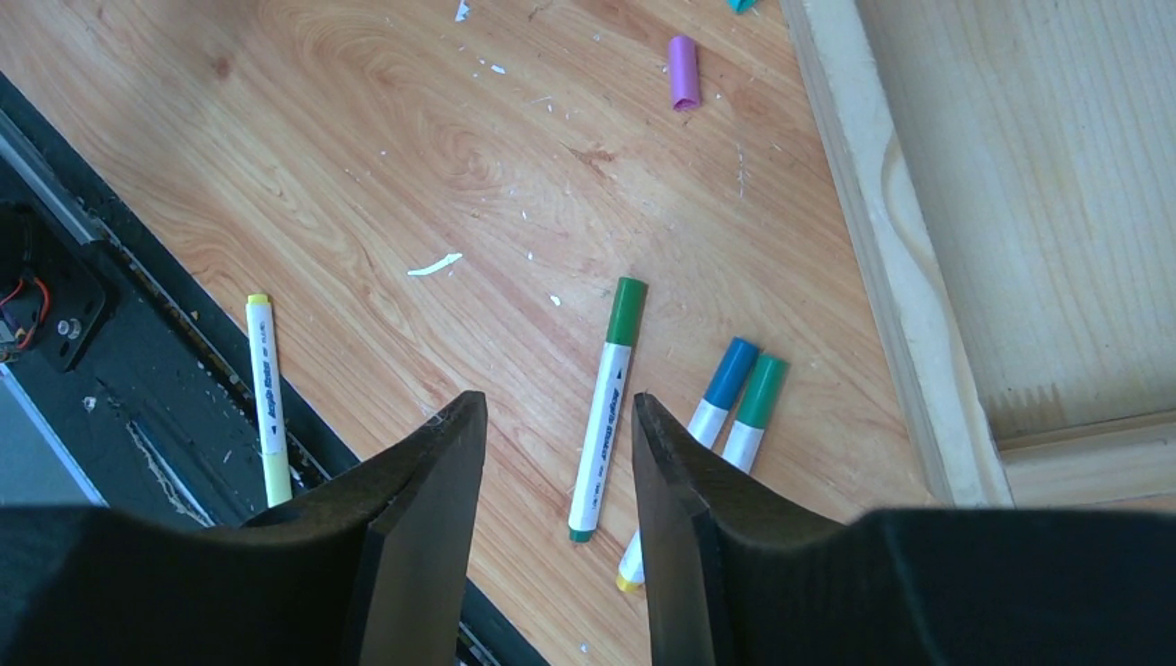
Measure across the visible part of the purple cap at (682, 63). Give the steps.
Physical size ≈ 3.3 cm
Endpoints: (681, 35), (686, 109)
Size in pixels = √((686 - 681)² + (109 - 35)²) = 74 px
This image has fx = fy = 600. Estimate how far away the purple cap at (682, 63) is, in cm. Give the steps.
Distance = focal length × physical size / size in pixels = 600 × 3.3 / 74 = 26.8 cm
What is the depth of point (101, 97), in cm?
41.1
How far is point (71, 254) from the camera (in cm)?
40.0
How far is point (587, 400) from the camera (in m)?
0.282
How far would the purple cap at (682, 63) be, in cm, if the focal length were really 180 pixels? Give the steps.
Distance = focal length × physical size / size in pixels = 180 × 3.3 / 74 = 8.0 cm
